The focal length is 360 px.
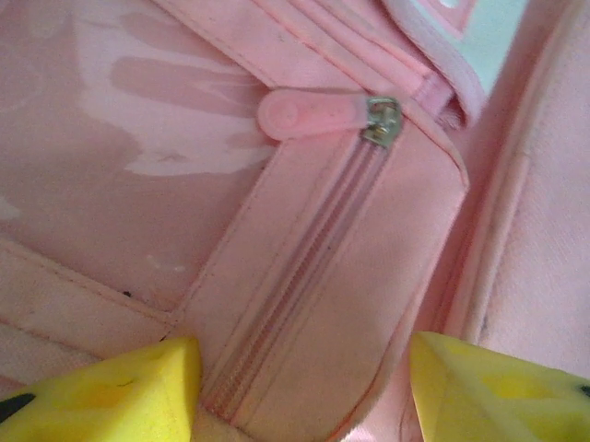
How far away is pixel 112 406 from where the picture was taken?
61 mm

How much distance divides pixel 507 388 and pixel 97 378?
83 millimetres

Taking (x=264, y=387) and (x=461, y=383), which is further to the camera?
(x=264, y=387)

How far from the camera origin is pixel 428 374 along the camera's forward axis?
8.1cm

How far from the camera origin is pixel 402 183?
10.7 centimetres

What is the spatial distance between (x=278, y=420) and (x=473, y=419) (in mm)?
51

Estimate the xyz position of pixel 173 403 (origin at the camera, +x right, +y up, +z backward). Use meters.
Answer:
(-0.027, -0.039, -0.077)

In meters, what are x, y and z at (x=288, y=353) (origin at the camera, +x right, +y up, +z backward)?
(-0.003, -0.035, -0.096)

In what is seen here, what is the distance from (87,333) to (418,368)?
0.294ft

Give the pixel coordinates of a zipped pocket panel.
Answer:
[323,276]

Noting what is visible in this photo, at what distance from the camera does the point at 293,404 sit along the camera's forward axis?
0.315 ft

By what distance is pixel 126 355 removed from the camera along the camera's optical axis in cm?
7.9

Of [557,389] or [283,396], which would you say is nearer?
[557,389]

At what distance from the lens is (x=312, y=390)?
3.82 inches

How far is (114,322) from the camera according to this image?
0.334ft

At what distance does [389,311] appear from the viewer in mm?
104

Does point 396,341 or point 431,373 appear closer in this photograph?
point 431,373
